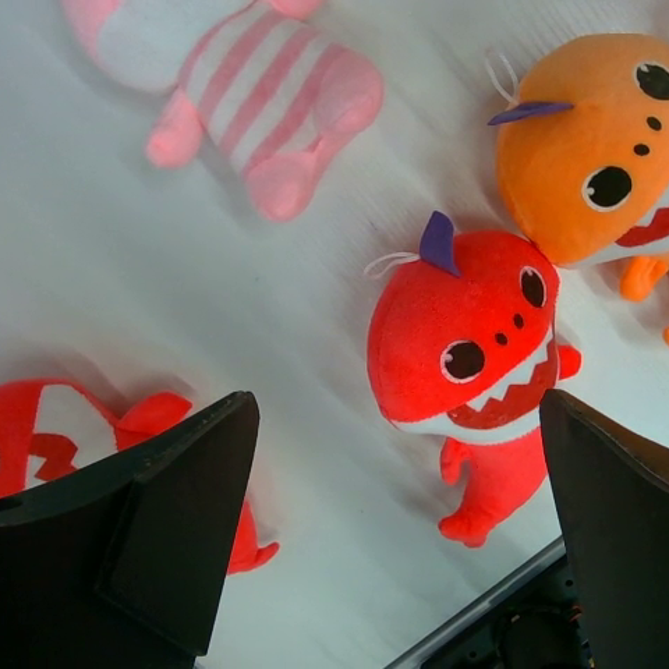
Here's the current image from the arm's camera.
[request] To help a person at the camera spot the pink striped plushie, should I tell them it's right or left of the orange shark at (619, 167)?
[reply] left
[request] Starting from the middle of the photo, should the arm slide right or left to touch the orange shark?
[reply] right
